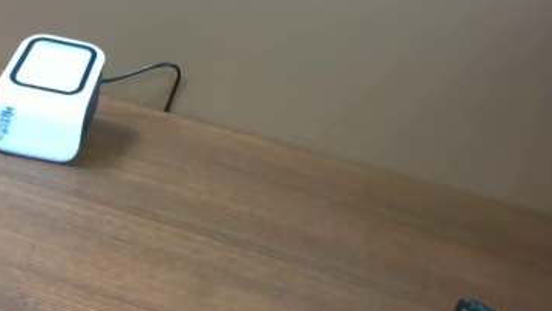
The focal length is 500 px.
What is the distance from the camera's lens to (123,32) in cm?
58.1

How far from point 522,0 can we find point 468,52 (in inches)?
2.77

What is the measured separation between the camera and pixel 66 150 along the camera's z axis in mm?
449

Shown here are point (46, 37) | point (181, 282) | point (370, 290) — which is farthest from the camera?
point (46, 37)

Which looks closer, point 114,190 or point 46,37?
point 114,190

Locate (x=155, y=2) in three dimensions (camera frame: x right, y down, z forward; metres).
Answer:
(-0.141, -0.179, 0.562)

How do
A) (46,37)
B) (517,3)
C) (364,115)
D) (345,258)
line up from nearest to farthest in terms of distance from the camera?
1. (345,258)
2. (46,37)
3. (517,3)
4. (364,115)

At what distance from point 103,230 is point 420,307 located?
26.3cm

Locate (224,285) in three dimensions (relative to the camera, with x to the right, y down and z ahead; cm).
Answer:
(-4.0, 9.8, 37.5)

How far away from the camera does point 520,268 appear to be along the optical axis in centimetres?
51.8

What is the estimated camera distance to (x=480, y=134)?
61.3 cm

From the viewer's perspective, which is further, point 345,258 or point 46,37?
point 46,37

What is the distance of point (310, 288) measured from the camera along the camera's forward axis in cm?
40.0

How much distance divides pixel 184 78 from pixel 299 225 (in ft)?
0.801

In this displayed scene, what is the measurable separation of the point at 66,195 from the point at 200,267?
136 millimetres

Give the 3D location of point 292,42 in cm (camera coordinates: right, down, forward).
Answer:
(1.7, -13.1, 57.6)

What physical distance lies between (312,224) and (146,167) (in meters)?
0.172

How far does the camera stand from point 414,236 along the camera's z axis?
518 mm

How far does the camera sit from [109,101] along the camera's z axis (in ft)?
1.979

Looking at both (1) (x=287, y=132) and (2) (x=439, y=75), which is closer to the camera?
(2) (x=439, y=75)

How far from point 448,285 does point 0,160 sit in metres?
0.418

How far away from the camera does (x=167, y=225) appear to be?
16.47 inches

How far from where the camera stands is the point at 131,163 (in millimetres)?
489
